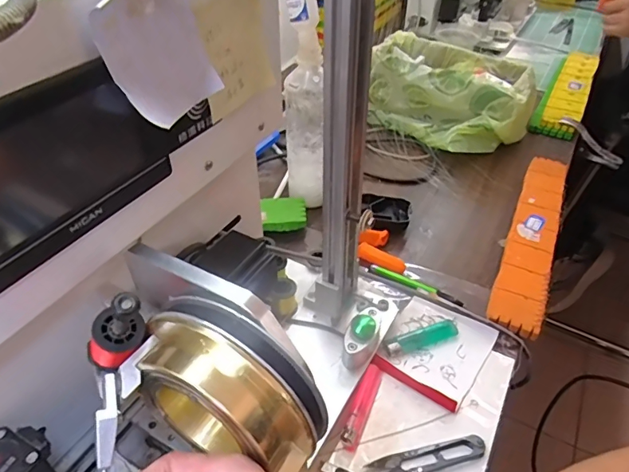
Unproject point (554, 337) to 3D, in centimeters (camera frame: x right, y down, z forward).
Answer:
(63.3, 26.8, 124.6)

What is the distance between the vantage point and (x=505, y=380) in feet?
1.503

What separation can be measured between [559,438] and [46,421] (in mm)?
1088

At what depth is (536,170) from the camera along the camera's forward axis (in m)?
0.692

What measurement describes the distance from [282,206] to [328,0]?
34.6 centimetres

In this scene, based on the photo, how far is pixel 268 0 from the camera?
1.156 ft

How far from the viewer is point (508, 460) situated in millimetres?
1007

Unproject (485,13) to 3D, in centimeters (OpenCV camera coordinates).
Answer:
(36.7, -47.6, 101.1)

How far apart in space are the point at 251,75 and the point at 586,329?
4.023 feet

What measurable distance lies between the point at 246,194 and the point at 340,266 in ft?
0.406

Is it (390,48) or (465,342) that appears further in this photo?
(390,48)

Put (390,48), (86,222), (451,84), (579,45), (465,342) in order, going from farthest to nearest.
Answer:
(579,45) → (390,48) → (451,84) → (465,342) → (86,222)

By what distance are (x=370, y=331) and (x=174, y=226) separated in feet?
0.666

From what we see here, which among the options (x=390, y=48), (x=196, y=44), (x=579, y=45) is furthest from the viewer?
(x=579, y=45)

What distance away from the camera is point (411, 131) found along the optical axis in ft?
2.554

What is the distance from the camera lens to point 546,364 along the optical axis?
47.33 inches

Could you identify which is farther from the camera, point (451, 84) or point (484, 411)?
point (451, 84)

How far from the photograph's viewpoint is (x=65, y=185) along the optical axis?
32.1 centimetres

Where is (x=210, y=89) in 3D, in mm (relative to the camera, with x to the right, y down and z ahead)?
(-69, -96, 312)

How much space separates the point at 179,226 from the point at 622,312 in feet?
4.121

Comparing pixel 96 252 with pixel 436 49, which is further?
pixel 436 49

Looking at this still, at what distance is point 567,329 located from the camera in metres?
1.251

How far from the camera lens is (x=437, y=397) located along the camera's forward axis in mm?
433
